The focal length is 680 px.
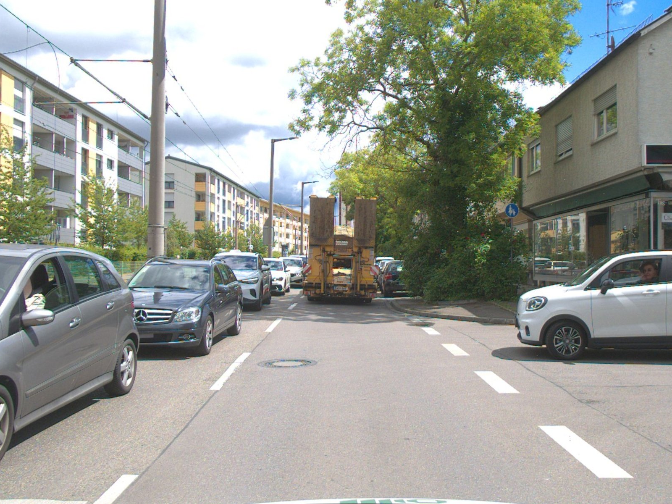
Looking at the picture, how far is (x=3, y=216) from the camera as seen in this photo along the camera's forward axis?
3791 centimetres

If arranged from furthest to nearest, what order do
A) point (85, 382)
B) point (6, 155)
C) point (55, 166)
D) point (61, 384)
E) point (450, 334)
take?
point (55, 166) > point (6, 155) > point (450, 334) > point (85, 382) > point (61, 384)

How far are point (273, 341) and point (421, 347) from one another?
2.95m

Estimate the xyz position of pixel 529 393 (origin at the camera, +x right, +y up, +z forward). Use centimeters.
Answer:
(221, -154, 770)

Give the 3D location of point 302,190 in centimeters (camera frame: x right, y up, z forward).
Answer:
(-385, 675, 7831)

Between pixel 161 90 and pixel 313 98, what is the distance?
17.7 ft

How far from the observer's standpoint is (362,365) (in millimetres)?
9899

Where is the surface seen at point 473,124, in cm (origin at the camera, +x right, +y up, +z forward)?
(433, 382, 2112)

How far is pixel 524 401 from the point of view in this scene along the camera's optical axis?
7.30m

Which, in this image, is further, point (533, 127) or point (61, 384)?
point (533, 127)

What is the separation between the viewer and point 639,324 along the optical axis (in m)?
9.35

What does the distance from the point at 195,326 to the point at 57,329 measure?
4.27 meters

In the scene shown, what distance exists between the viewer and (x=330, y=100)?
23.4m

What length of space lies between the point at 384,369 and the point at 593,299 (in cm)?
332

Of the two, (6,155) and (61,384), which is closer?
(61,384)

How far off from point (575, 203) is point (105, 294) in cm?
1799

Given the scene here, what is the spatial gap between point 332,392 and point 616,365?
445 cm

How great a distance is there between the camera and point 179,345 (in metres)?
10.2

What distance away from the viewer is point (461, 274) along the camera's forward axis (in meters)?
21.2

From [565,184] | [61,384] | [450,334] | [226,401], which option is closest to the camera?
[61,384]

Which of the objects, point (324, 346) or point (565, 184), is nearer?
point (324, 346)

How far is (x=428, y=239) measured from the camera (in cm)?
2243

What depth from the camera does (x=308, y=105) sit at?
924 inches
